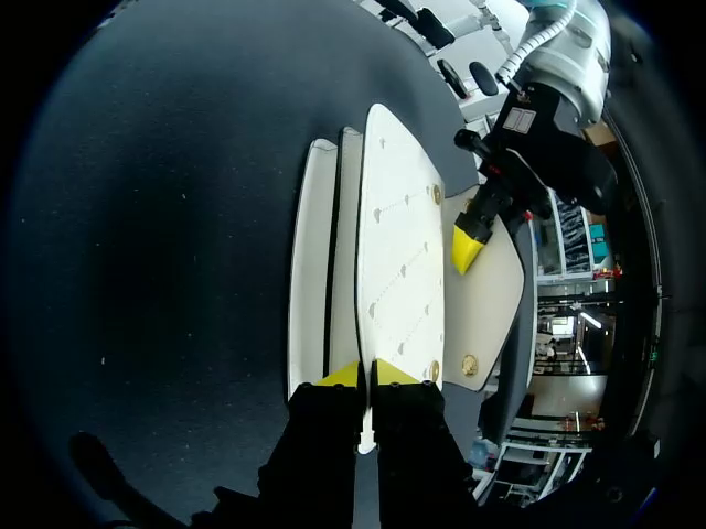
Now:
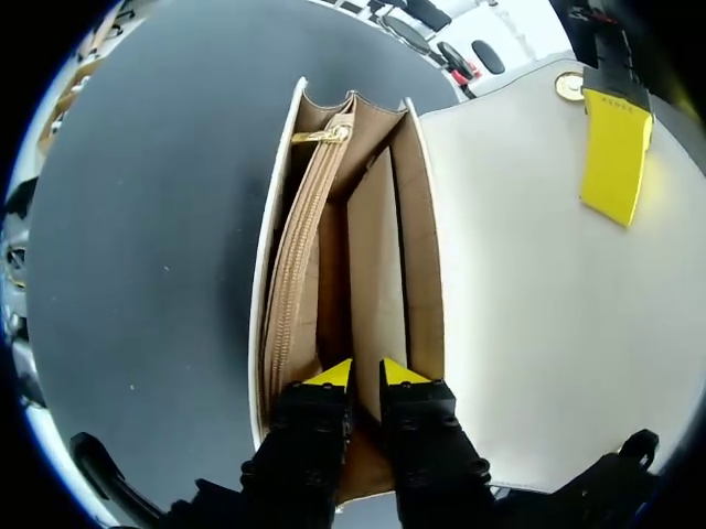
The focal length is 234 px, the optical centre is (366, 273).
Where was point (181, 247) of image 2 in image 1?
[208, 176]
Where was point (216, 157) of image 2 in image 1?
[263, 97]
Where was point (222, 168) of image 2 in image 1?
[268, 109]
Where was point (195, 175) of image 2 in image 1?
[238, 108]
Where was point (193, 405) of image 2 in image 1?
[190, 392]
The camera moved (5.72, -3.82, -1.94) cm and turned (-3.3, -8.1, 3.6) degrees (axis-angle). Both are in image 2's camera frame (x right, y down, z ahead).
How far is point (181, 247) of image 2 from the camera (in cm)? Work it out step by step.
Match in image 1: (208, 176)
Lens distortion: too large to triangulate
Estimated depth ≈ 13.3 cm
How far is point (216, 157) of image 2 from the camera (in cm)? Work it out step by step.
Match in image 1: (263, 97)
Lens distortion: too large to triangulate
Estimated depth ≈ 14.9 cm
